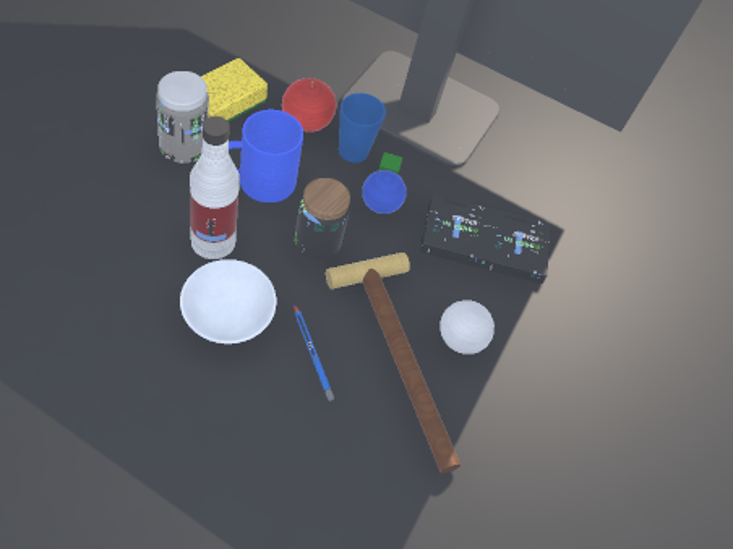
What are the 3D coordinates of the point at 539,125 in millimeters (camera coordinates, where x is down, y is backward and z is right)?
(-240, -1295, 277)

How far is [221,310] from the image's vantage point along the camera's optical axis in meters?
1.020

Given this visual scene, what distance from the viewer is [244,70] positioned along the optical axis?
3.942 ft

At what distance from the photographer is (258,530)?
894mm

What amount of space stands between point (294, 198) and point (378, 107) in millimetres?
179

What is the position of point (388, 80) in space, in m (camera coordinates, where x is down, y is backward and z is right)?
(-0.314, -1.282, 0.036)

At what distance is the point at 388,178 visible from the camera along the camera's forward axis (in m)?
1.103

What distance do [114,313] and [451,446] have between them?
439 millimetres

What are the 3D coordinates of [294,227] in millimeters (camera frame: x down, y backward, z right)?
(-65, -1110, -100)

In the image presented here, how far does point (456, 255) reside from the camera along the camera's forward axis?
1.112m

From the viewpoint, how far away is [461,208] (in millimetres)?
1149

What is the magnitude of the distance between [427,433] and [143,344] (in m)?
0.356

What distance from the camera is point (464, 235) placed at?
1124 millimetres

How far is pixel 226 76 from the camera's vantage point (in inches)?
46.78

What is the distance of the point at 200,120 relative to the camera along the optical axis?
1073mm
